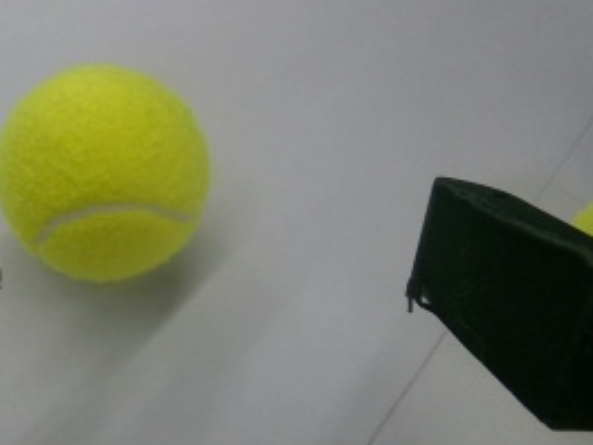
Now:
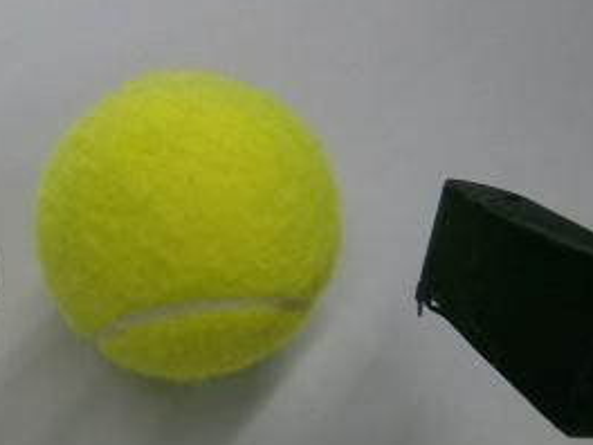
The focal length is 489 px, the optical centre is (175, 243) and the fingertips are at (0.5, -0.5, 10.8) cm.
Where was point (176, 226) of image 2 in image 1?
[77, 155]
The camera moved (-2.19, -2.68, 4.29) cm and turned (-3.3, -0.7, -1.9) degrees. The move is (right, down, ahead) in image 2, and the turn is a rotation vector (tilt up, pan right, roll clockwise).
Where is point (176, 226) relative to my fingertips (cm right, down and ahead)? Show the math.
Match in image 1: (77, 155)
Lens distortion: small
With the camera's turn undone = (77, 155) rotated by (3.3, 0.7, 1.9) degrees = (85, 123)
Disparity in y = 123 - 226 = -103 px
Pixels from centre = 123 - 243 = -120 px
Depth = (focal length · move down - pixels from centre · move ahead) / disparity = (489 · (-2.68) - (-120) · 4.29) / (-103) = (-1310.52 - (-514.8)) / (-103) = -795.72 / (-103) = 7.7 cm
Right of the camera = (x - centre x) · depth / focal length = (176 - 175) · 7.7 / 489 = 0.0 cm
Down from the camera = (y - centre y) · depth / focal length = (226 - 243) · 7.7 / 489 = -0.3 cm
From the fingertips = (right, down, depth) - fingertips = (0.0, -0.3, 7.7) - (0.5, -0.5, 10.8) = (-0.5, 0.2, -3.1) cm
Would closing now pinch that exact spot? maybe
